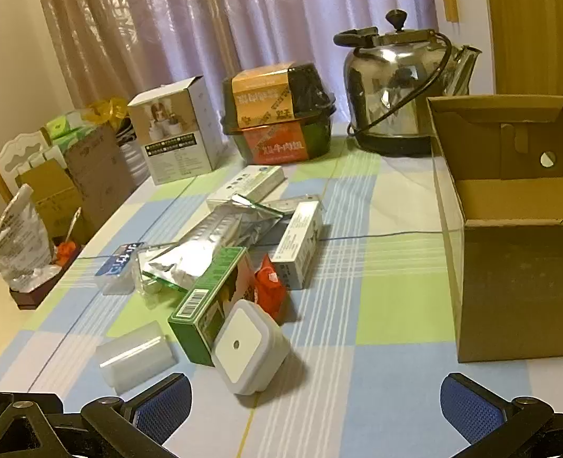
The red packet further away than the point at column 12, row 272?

No.

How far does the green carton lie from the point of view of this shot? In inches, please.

13.2 in.

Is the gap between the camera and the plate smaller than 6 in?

Plate not visible.

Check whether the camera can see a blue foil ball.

No.

